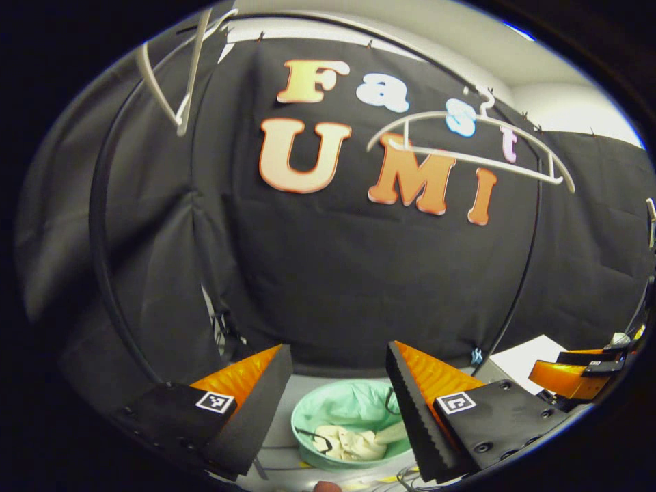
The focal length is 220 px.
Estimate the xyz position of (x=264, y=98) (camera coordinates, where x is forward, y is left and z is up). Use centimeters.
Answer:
(63.9, 25.8, 64.7)

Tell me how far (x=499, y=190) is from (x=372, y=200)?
0.653 meters

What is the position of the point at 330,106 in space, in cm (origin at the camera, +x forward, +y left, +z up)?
(66.8, 0.0, 59.4)

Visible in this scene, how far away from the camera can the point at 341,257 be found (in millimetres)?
811

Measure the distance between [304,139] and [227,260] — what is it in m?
0.616

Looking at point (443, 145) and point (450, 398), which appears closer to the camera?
point (450, 398)

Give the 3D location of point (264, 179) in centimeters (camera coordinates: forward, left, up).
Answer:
(72.8, 22.8, 27.0)

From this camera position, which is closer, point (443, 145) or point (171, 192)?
point (171, 192)

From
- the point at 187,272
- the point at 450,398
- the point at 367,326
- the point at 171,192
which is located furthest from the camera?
the point at 367,326

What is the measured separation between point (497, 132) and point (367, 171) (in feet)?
2.604

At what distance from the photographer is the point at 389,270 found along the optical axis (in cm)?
83.9

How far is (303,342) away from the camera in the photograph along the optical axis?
3.216ft

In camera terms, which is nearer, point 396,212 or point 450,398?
point 450,398

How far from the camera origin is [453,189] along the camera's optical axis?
758 mm

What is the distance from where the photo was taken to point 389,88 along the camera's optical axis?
0.662 meters

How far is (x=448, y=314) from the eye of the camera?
90.9cm

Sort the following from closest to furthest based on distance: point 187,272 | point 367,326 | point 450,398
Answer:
point 450,398 → point 187,272 → point 367,326

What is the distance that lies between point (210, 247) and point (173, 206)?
24.8cm

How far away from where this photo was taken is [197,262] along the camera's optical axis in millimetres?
746

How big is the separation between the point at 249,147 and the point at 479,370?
4.207 ft

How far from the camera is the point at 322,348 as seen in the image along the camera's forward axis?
99.4cm

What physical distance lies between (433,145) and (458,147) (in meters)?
0.130

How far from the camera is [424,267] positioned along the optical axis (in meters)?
0.840
